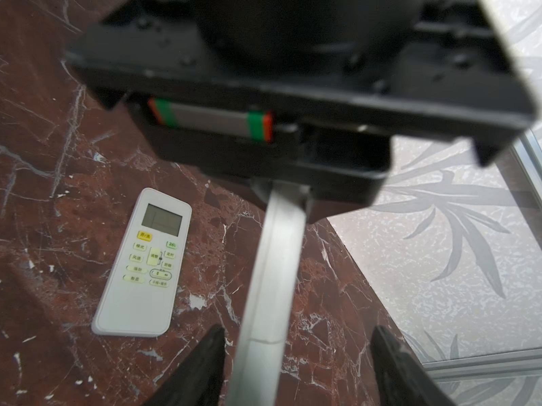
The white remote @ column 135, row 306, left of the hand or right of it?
Left.
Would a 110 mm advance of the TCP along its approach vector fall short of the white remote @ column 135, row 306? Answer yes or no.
No.
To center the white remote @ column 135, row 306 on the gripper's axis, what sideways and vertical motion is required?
132 mm left, 70 mm down.
